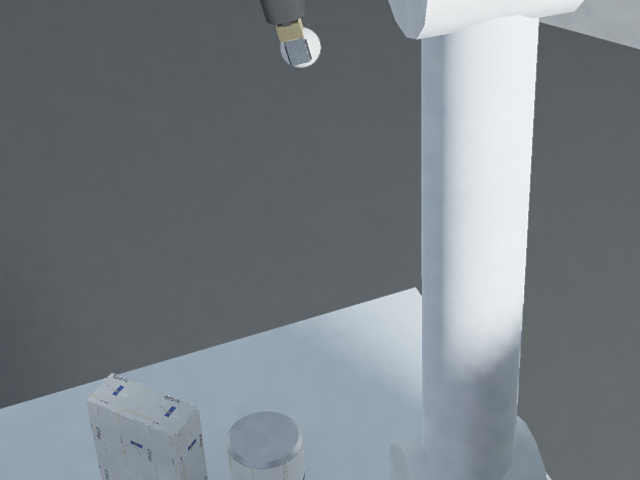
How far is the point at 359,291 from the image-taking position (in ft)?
9.587

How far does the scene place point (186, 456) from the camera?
1257mm

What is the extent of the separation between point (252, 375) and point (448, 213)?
624mm

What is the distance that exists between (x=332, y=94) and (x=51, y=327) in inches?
41.33

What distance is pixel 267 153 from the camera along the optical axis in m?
3.331

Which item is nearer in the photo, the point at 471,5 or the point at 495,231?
the point at 471,5

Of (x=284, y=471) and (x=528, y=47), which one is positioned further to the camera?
(x=284, y=471)

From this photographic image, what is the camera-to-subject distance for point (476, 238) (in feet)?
3.159

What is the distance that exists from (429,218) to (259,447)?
411mm

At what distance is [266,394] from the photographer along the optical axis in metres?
1.512

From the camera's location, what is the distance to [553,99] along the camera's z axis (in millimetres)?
3475

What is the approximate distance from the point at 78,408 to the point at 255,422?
26.9 cm

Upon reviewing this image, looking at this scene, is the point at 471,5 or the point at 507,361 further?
the point at 507,361

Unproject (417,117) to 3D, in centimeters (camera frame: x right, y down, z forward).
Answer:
(24.4, -30.7, 343.2)

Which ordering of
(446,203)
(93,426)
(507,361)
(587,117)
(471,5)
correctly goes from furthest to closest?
(587,117), (93,426), (507,361), (446,203), (471,5)

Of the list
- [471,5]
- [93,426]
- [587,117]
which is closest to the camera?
[471,5]

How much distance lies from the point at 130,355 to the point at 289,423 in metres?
1.509

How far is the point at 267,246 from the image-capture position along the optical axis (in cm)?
305.1

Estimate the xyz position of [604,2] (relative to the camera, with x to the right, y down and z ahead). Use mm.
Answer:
(754, -630, 3631)

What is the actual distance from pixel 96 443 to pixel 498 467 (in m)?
0.405

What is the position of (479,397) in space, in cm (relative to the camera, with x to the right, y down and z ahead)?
(12.3, 12.1, 105.2)

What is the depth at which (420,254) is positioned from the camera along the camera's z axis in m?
3.012

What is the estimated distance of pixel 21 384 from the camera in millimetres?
2736
